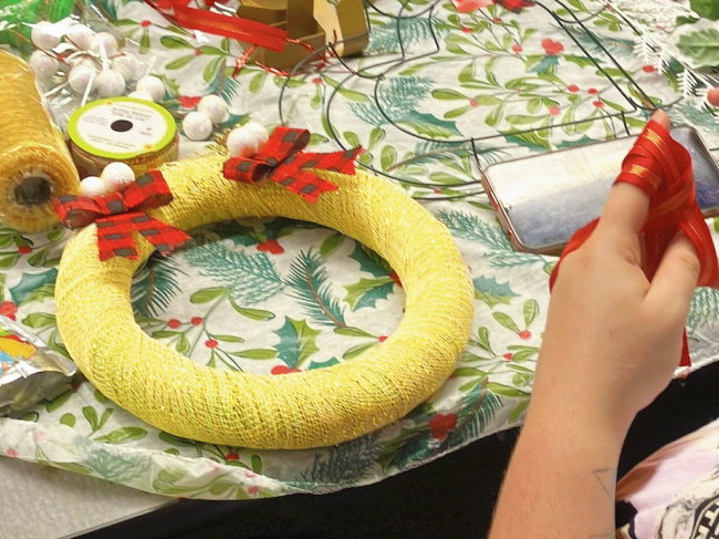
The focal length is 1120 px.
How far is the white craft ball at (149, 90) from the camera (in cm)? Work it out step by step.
Edges: (135, 84), (166, 92)
Real size: about 3.0 cm
Size in the image = sqrt((166 - 135)^2 + (92 - 84)^2) = 32 px
Depth = focal length * real size / size in the image = 1120 * 3.0 / 32 = 105.0 cm
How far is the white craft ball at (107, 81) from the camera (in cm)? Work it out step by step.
Edges: (91, 86), (126, 86)
Real size: about 3.4 cm
Size in the image = 126 - 91 = 35 px
Depth = focal length * real size / size in the image = 1120 * 3.4 / 35 = 108.8 cm
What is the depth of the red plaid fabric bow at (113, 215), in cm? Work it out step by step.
Edges: (64, 223), (172, 194)
Real size: about 9.4 cm
Size in the image = sqrt((172 - 64)^2 + (223 - 194)^2) = 112 px
Depth = focal length * real size / size in the image = 1120 * 9.4 / 112 = 94.0 cm
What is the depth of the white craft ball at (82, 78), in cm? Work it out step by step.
Edges: (91, 63), (72, 90)
Real size: about 3.1 cm
Size in the image = sqrt((91 - 72)^2 + (90 - 63)^2) = 33 px
Depth = focal length * real size / size in the image = 1120 * 3.1 / 33 = 105.2 cm
